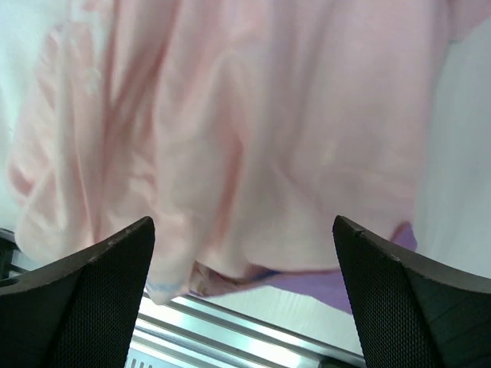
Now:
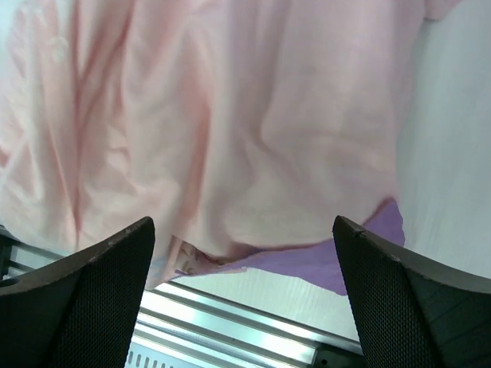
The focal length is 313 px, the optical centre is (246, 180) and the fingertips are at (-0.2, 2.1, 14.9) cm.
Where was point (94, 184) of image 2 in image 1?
[116, 210]
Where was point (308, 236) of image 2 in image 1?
[325, 262]
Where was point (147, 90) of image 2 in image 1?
[180, 123]
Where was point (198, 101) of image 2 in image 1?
[231, 137]
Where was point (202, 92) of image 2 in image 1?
[236, 128]
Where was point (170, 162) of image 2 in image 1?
[198, 193]
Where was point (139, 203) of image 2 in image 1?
[162, 230]
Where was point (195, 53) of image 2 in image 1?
[232, 89]
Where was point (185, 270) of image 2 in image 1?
[200, 291]
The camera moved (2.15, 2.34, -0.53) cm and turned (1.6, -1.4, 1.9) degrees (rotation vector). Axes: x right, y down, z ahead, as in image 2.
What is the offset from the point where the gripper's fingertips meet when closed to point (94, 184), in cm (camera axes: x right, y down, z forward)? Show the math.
Match in image 1: (116, 210)
Lens distortion: small
With the camera's turn undone = (116, 210) rotated by (-1.6, 1.4, -1.9) degrees = (126, 223)
Parallax in y = 223 - 184 = 39 px
Pixels from centre = 223 - 180 = 43 px
Depth = (focal length * move down - pixels from centre * move ahead) / parallax = (313 * 2.34 - 43 * (-0.53)) / 39 = (732.42 - (-22.79)) / 39 = 755.21 / 39 = 19.4 cm
Right of the camera = (x - centre x) * depth / focal length = (94 - 246) * 19.4 / 313 = -9.4 cm
Down from the camera = (y - centre y) * depth / focal length = (184 - 180) * 19.4 / 313 = 0.2 cm
Offset = (right, down, depth) - fingertips = (-9.4, 0.2, 19.4) - (-0.2, 2.1, 14.9) = (-9.2, -1.9, 4.5) cm
Is that point where the fingertips would close? no
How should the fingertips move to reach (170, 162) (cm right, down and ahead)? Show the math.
Match in image 1: (198, 193)
Lens distortion: small
With the camera's turn undone = (198, 193) rotated by (-1.6, 1.4, -1.9) degrees = (206, 203)
Parallax in y = 203 - 162 = 41 px
Pixels from centre = 203 - 180 = 23 px
Depth = (focal length * move down - pixels from centre * move ahead) / parallax = (313 * 2.34 - 23 * (-0.53)) / 41 = (732.42 - (-12.19)) / 41 = 744.61 / 41 = 18.2 cm
Right of the camera = (x - centre x) * depth / focal length = (170 - 246) * 18.2 / 313 = -4.4 cm
Down from the camera = (y - centre y) * depth / focal length = (162 - 180) * 18.2 / 313 = -1.0 cm
Offset = (right, down, depth) - fingertips = (-4.4, -1.0, 18.2) - (-0.2, 2.1, 14.9) = (-4.2, -3.1, 3.3) cm
Is that point where the fingertips would close? no
